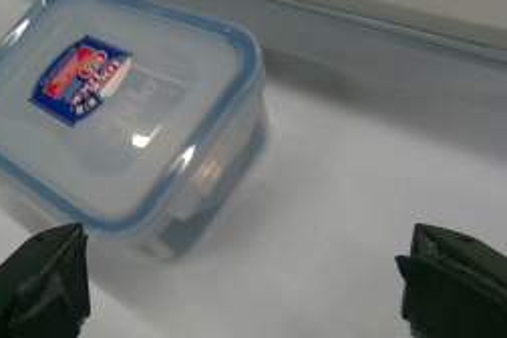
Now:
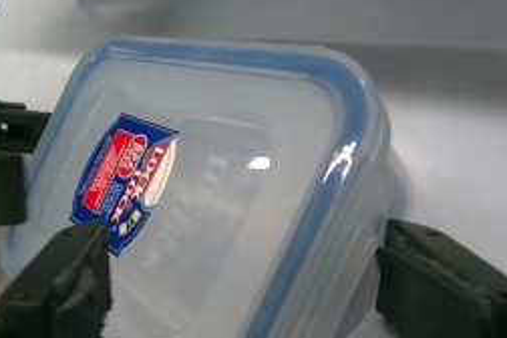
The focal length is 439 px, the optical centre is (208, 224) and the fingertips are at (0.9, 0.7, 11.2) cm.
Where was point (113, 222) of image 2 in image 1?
[71, 104]
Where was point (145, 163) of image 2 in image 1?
[104, 70]
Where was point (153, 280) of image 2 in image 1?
[101, 143]
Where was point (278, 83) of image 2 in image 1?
[206, 40]
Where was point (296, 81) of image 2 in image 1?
[218, 40]
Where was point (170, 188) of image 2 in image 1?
[122, 87]
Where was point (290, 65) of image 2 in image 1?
[216, 29]
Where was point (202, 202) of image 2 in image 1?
[145, 98]
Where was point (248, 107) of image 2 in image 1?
[184, 49]
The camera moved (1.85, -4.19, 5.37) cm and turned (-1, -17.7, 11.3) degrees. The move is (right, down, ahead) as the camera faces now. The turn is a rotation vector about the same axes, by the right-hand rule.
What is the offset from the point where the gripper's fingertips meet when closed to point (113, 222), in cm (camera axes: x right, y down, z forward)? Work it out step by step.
Same point in image 1: (71, 104)
Lens distortion: small
Corrected for the turn = (71, 104) rotated by (1, 17.7, -11.3) degrees = (189, 117)
Shift in y = 117 − 222 = -105 px
Pixels from centre = 117 − 224 = -107 px
Depth = (focal length × move down − pixels from centre × move ahead) ÷ shift = (439 × (-4.19) − (-107) × 5.37) ÷ (-105) = (-1839.41 − (-574.59)) ÷ (-105) = -1264.82 ÷ (-105) = 12.0 cm
Right of the camera = (x − centre x) × depth ÷ focal length = (113 − 208) × 12.0 ÷ 439 = -2.6 cm
Down from the camera = (y − centre y) × depth ÷ focal length = (222 − 224) × 12.0 ÷ 439 = -0.1 cm
From the fingertips = (right, down, depth) − fingertips = (-2.6, -0.1, 12.0) − (0.9, 0.7, 11.2) = (-3.5, -0.8, 0.8) cm
If I closed now, would that point be between the fingertips? maybe
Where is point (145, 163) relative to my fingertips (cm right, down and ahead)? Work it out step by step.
Same point in image 1: (104, 70)
Lens distortion: small
Corrected for the turn = (104, 70) rotated by (1, 17.7, -11.3) degrees = (213, 76)
Shift in y = 76 − 163 = -87 px
Pixels from centre = 76 − 224 = -148 px
Depth = (focal length × move down − pixels from centre × move ahead) ÷ shift = (439 × (-4.19) − (-148) × 5.37) ÷ (-87) = (-1839.41 − (-794.76)) ÷ (-87) = -1044.65 ÷ (-87) = 12.0 cm
Right of the camera = (x − centre x) × depth ÷ focal length = (145 − 208) × 12.0 ÷ 439 = -1.7 cm
Down from the camera = (y − centre y) × depth ÷ focal length = (163 − 224) × 12.0 ÷ 439 = -1.7 cm
From the fingertips = (right, down, depth) − fingertips = (-1.7, -1.7, 12.0) − (0.9, 0.7, 11.2) = (-2.6, -2.4, 0.8) cm
If I closed now, would that point be between the fingertips? no
